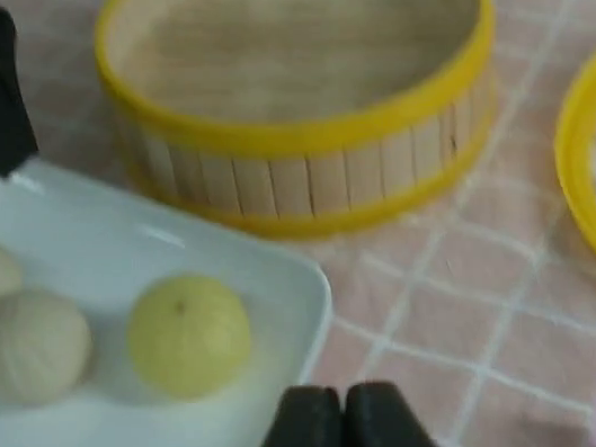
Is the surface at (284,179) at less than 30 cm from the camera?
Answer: nope
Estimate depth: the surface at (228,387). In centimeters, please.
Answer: about 45.9 cm
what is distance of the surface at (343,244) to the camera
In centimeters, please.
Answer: about 52.7 cm
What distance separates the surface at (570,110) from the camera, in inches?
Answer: about 21.4 in
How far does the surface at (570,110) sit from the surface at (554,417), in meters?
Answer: about 0.183 m
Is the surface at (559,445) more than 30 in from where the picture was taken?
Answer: nope
